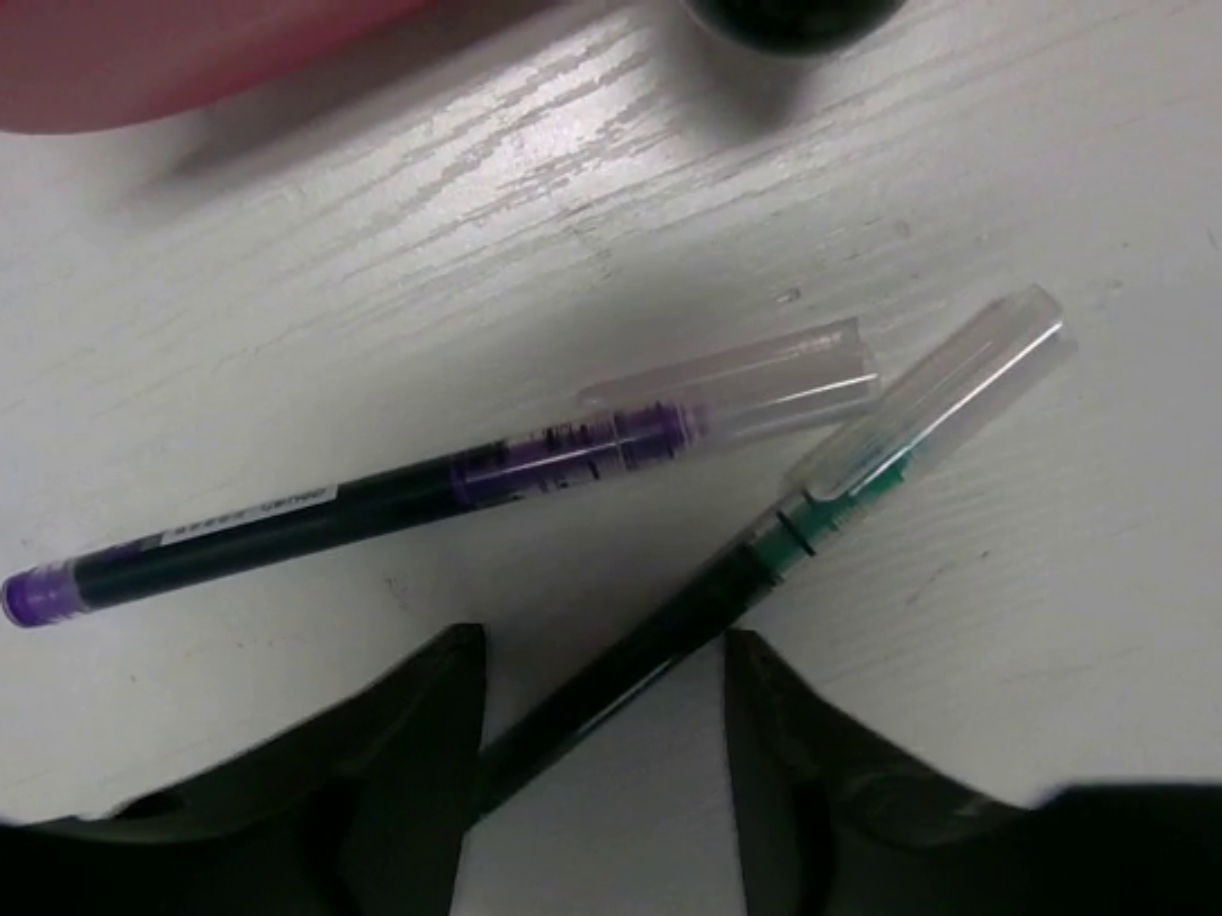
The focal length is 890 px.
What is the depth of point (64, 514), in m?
0.14
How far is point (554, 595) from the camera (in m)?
0.15
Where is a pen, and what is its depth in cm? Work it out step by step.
Location: (797, 381)
Edge pixels: (1, 592), (867, 363)
Span in the image = √((867 − 1)² + (592 − 363)²) = 896 px
True span ≈ 14.4 cm
Distance = focal length × true span ÷ span in the image = 890 × 14.4 ÷ 896 = 14.3 cm
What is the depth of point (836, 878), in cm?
6.4
